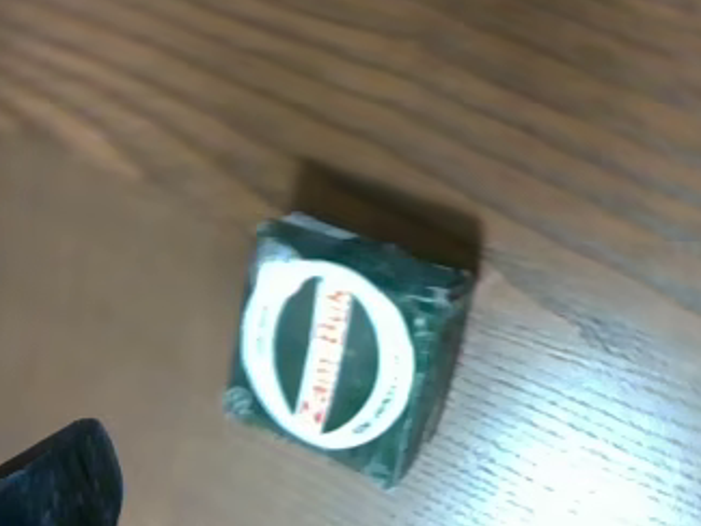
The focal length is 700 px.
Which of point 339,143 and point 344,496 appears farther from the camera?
point 344,496

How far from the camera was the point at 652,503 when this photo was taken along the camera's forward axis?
0.633 ft

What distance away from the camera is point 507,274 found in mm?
201

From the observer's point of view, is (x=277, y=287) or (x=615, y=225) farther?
(x=277, y=287)

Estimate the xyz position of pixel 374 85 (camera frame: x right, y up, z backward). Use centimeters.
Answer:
(0.8, 5.4, -21.1)

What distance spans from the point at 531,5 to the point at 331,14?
63 millimetres

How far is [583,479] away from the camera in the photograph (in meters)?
0.202

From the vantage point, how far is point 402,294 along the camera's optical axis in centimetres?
19.0

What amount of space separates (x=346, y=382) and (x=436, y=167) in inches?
2.67

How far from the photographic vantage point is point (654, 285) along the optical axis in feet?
0.596

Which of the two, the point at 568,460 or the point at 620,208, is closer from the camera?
the point at 620,208

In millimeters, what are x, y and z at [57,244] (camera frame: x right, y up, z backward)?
(-110, 8, -285)

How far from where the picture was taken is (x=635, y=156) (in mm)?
178

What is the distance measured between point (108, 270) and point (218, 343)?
53 millimetres

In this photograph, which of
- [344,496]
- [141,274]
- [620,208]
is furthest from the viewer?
[141,274]

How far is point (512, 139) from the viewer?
193mm

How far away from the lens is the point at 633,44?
0.173 m

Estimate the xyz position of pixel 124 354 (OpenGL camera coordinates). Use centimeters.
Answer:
(-8.3, -3.3, -27.9)

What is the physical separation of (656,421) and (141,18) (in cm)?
21.1

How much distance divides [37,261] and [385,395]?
0.163 m

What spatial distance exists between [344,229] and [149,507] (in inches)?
5.62

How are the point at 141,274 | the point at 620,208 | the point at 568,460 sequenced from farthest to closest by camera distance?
the point at 141,274 → the point at 568,460 → the point at 620,208

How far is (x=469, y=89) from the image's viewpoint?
0.645 feet
